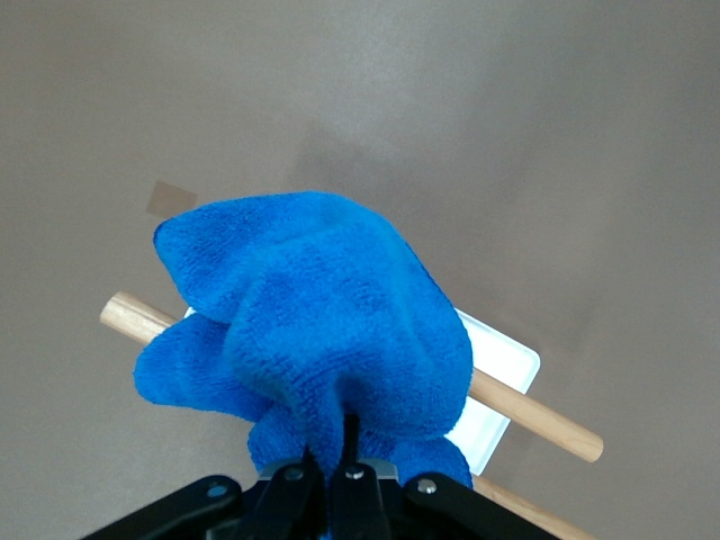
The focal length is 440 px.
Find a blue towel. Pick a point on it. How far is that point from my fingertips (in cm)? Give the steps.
Where the fingertips would meet: pixel (336, 439), depth ≈ 16.4 cm
Blue towel: pixel (321, 323), depth ≈ 13.5 cm
Ahead = object depth - fingertip depth = 13.5 - 16.4 = -2.9 cm
Right of the fingertips ≈ -0.3 cm
Down from the fingertips ≈ -4.7 cm
Distance = √(ahead² + right² + down²) = √((-2.9)² + (-0.3)² + (-4.7)²) = 5.5 cm
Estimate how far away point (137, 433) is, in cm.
30.8
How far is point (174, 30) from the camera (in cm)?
30.0
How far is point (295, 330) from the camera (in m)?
0.137
